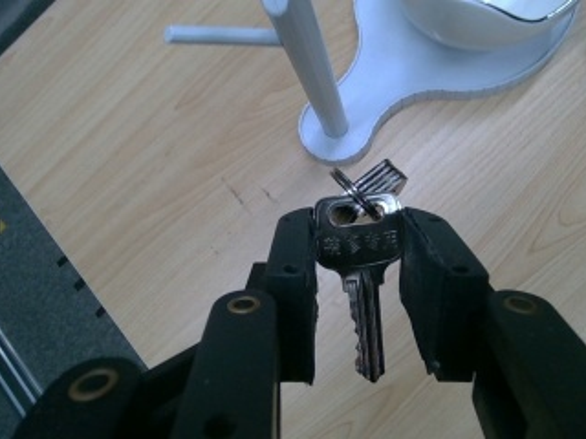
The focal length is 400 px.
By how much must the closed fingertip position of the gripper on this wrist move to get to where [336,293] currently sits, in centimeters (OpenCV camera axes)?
(1.6, 4.9, 18.9)

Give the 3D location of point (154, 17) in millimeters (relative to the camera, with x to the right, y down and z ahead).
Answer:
(-127, -187, 374)

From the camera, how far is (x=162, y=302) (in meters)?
0.334

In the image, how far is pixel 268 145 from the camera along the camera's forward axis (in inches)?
12.99

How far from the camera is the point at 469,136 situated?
0.961 ft

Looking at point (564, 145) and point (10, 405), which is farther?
point (10, 405)

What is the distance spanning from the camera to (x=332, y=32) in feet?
1.083

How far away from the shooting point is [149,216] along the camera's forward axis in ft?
1.141

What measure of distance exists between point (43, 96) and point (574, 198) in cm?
46.6

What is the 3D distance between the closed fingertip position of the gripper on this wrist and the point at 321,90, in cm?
14.2

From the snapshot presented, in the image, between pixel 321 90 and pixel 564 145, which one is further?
pixel 564 145

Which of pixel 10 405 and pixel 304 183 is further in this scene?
pixel 10 405

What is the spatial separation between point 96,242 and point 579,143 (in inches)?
15.55

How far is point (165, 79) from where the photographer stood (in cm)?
36.2

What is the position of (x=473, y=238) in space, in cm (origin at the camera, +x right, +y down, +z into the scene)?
(13.2, 1.4, 28.3)

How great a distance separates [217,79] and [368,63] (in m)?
0.132

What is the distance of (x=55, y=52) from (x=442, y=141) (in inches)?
14.54

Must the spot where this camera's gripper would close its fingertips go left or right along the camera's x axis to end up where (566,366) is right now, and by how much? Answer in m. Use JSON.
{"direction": "right", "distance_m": 0.022}

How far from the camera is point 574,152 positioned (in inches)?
10.78

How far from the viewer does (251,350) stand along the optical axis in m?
0.061

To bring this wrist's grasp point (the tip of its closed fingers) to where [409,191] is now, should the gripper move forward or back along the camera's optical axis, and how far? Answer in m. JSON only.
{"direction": "forward", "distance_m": 0.185}

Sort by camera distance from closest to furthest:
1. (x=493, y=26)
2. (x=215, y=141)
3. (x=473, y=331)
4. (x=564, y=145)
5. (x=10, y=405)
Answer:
(x=473, y=331)
(x=493, y=26)
(x=564, y=145)
(x=215, y=141)
(x=10, y=405)

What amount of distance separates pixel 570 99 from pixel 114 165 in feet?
1.230

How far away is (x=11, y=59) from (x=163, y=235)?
0.810 feet

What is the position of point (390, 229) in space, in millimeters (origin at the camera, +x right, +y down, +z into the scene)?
(26, 3, 103)

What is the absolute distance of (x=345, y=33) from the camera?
0.327 meters

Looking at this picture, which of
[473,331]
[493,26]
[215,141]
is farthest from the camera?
[215,141]
